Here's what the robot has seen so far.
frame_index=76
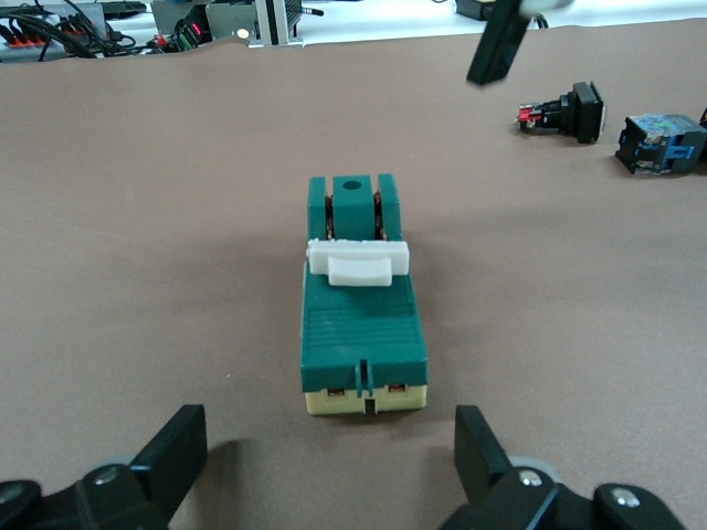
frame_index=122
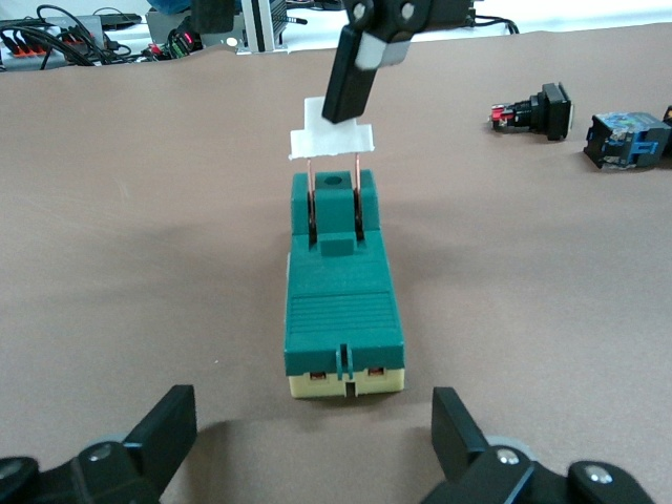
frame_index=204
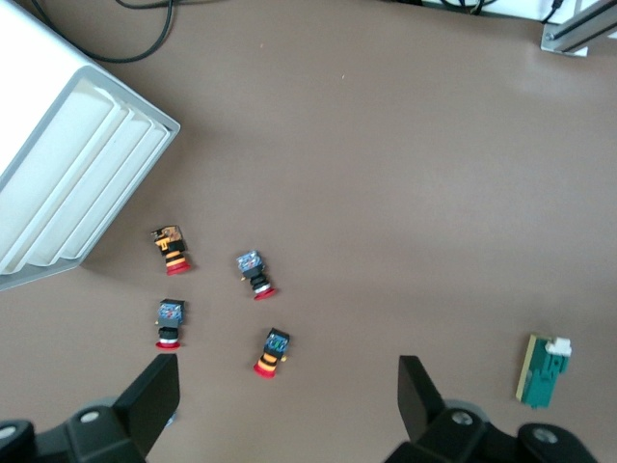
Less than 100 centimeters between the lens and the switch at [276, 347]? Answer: Yes
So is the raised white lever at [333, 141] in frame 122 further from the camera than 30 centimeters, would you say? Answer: No
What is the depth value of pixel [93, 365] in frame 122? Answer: Estimated at 17.4 centimeters.
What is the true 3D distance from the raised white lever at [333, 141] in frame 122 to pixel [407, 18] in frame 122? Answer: About 6.2 centimeters, straight-line.
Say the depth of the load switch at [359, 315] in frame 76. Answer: About 15.6 centimeters from the camera.
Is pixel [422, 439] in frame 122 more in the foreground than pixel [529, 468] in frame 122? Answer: No
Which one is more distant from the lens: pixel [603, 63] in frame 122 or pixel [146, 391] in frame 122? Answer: Pixel [603, 63] in frame 122 is deeper.
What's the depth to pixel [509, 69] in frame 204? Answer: About 62.3 centimeters.
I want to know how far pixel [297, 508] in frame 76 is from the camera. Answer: Depth: 13.2 centimeters.
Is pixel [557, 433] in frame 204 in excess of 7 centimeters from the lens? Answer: Yes
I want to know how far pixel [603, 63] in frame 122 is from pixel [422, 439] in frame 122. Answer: That's roughly 56.9 centimeters.
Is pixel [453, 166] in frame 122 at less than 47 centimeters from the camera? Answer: Yes
